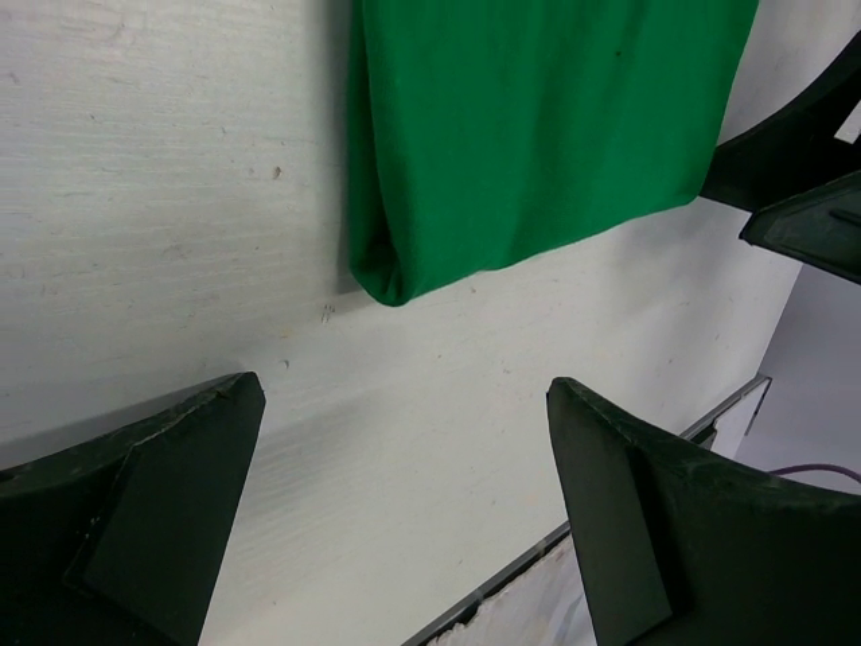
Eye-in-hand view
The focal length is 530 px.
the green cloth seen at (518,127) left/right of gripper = right
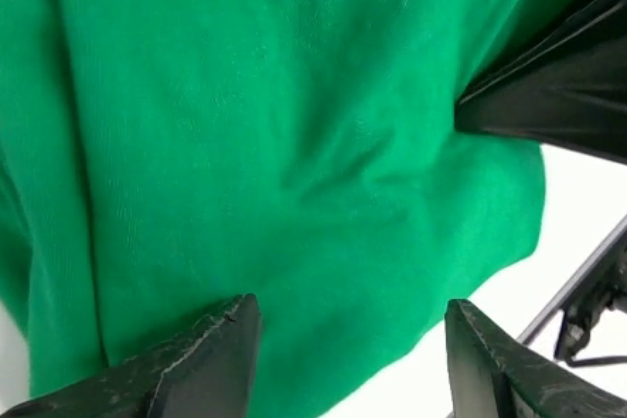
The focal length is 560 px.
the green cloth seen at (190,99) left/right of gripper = left
